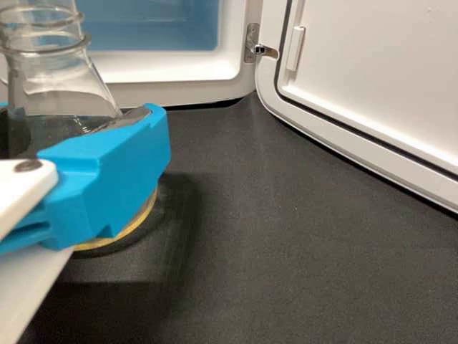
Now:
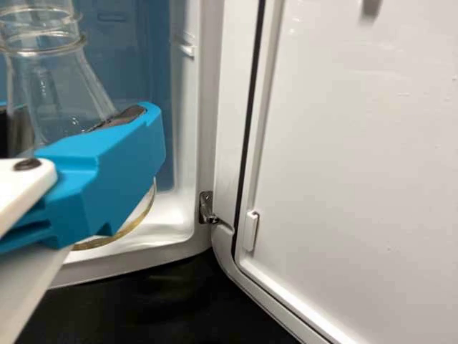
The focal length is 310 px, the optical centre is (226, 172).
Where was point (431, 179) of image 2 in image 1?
out of view
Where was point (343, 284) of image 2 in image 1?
[381, 68]
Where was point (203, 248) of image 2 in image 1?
[246, 92]
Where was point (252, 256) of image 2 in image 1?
[295, 77]
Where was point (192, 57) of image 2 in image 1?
out of view
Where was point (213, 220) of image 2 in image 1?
[259, 49]
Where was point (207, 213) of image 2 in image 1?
[253, 46]
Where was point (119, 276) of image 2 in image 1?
[172, 109]
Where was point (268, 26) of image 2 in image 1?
out of view
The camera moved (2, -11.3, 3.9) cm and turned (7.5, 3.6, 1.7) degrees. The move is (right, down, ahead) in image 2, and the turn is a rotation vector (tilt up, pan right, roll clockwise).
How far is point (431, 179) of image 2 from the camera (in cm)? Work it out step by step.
In image 1: out of view, so can't triangulate
Estimated depth ~ 14.0 cm
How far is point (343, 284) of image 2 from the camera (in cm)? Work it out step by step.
In image 1: (381, 68)
Lens distortion: small
Without the rotation = (381, 68) rotated by (-7.5, -3.6, -1.7) degrees = (350, 110)
Parallax in y = 110 - 284 = -174 px
Pixels from centre = 110 - 172 = -62 px
Depth = (focal length * move down - pixels from centre * move ahead) / parallax = (310 * (-11.3) - (-62) * 3.9) / (-174) = (-3503 - (-241.8)) / (-174) = -3261.2 / (-174) = 18.7 cm
